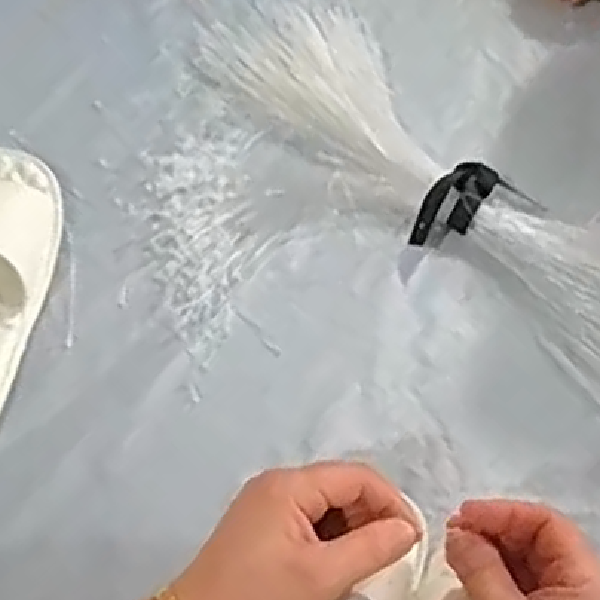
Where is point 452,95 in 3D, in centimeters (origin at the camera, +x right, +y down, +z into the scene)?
(12.1, -16.1, 73.7)

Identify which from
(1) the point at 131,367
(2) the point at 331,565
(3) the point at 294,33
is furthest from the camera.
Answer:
(3) the point at 294,33

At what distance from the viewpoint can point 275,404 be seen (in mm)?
563

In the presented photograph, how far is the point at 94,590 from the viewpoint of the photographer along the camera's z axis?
0.51m

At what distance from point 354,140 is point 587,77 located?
0.23 meters

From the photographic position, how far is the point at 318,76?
725 millimetres

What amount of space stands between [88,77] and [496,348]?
15.01 inches

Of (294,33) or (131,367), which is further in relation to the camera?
(294,33)

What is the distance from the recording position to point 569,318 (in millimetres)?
599

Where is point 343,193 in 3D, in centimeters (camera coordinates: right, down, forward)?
(3.2, -7.4, 66.0)

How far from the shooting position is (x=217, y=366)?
581 mm

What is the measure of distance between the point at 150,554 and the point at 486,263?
0.956 feet

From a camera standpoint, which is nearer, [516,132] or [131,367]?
[131,367]

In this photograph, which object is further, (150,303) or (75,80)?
(75,80)

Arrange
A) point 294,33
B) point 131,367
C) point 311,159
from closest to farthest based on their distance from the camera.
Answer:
point 131,367
point 311,159
point 294,33

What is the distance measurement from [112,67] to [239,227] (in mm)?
199

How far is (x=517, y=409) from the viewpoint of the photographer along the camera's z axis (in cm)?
56.6

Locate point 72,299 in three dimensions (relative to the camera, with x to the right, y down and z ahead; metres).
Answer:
(-0.144, 0.000, 0.611)

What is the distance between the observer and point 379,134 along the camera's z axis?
0.69 meters

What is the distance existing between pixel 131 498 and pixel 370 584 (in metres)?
0.15

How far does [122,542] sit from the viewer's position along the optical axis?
522mm

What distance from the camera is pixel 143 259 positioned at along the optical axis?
24.68 inches

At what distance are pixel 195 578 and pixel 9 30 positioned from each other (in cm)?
53.9
